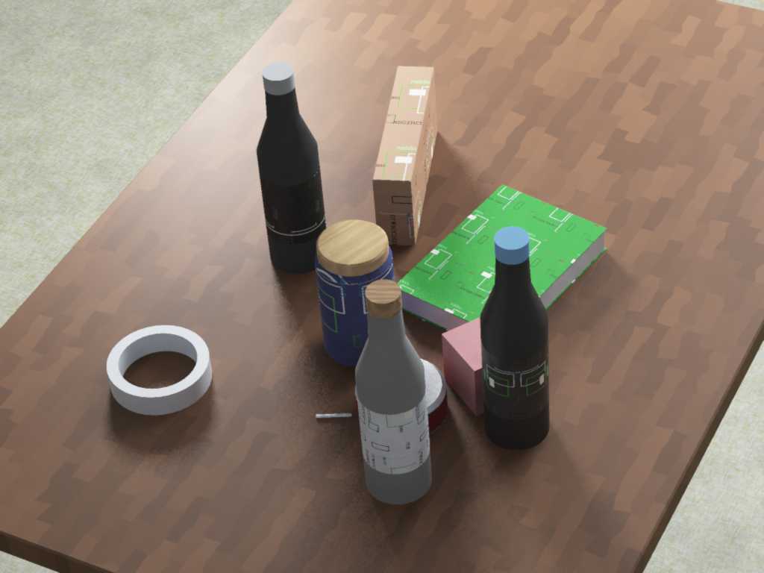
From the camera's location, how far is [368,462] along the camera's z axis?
1854 mm

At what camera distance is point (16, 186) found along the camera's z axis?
134.29 inches

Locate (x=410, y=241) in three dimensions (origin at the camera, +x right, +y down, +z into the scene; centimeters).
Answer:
(2.9, -4.6, 212.6)

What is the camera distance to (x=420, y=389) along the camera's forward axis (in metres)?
1.796

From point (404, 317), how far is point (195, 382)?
22.2 cm

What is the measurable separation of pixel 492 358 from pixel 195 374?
304mm

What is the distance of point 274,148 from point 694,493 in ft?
3.461

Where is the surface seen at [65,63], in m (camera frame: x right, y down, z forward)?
(-0.553, -0.390, 3.657)

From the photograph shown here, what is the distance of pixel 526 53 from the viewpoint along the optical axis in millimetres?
2363

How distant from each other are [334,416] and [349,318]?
0.092 meters

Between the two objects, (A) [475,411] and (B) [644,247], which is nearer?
(A) [475,411]

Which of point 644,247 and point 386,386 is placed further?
point 644,247

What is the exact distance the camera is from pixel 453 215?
216.2 cm

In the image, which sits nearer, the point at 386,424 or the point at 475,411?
the point at 386,424

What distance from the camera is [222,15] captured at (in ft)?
12.254

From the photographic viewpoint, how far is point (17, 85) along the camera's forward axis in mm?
3617

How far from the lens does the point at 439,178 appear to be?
7.244ft

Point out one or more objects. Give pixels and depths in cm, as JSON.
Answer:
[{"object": "jar", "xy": [346, 282], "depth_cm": 192.6}]
